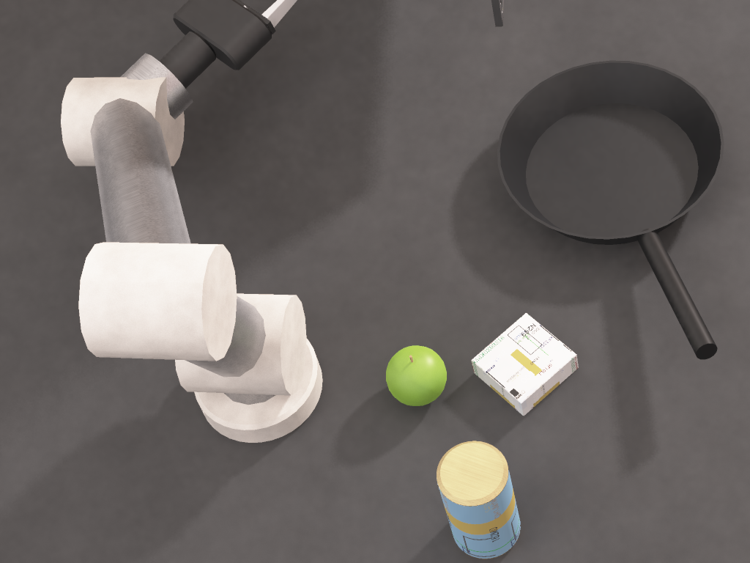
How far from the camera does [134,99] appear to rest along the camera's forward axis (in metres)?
1.859

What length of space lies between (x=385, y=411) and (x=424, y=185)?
11.28 inches

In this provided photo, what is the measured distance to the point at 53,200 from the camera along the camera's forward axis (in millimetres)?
1982

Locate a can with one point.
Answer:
(479, 499)

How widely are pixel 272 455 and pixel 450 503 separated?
25.3 cm

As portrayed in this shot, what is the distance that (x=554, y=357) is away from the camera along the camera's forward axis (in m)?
1.724

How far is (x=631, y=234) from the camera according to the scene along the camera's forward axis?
1.769 meters

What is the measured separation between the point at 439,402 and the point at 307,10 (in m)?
0.578

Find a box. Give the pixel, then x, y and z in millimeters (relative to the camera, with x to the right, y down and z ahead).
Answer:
(524,363), at (150, 83, 1726)

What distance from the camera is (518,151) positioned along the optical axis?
74.24 inches

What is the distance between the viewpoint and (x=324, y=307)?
6.027 ft

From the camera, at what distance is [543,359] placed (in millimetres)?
1725

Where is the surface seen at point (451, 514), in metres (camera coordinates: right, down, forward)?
(0.070, 0.214, 1.585)

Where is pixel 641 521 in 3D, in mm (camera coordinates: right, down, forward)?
(254, 229, 1640)

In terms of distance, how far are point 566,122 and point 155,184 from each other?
1.689 ft

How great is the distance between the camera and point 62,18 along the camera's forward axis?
214.3 centimetres

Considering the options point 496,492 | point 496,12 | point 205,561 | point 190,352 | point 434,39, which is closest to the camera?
point 190,352

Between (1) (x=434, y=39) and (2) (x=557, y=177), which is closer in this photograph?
(2) (x=557, y=177)
